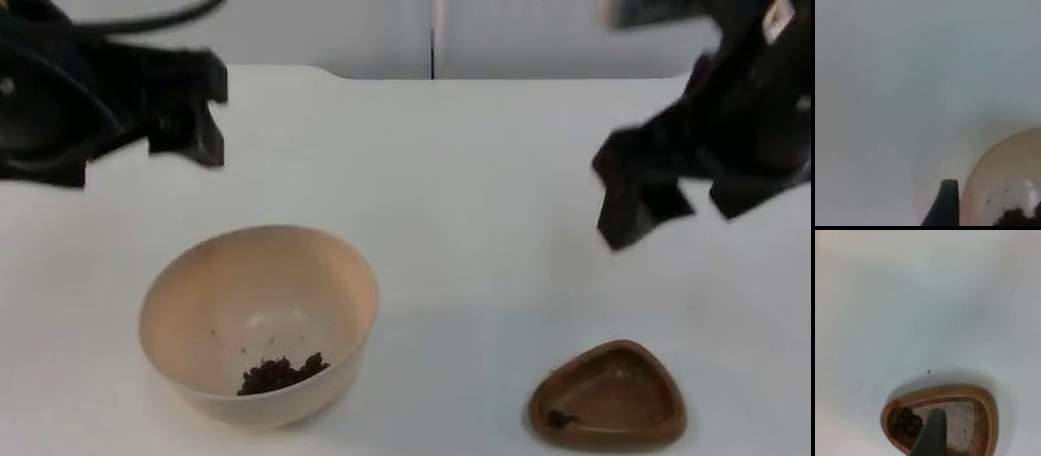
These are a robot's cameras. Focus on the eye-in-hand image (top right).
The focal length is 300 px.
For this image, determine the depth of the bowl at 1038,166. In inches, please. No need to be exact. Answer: 11 in.
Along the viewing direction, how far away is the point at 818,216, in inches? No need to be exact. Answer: 10 in.
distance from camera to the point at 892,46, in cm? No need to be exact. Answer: 29 cm.
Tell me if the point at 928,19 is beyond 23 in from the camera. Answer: No.
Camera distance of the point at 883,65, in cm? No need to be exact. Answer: 29 cm.
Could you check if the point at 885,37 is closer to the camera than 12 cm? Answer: No.
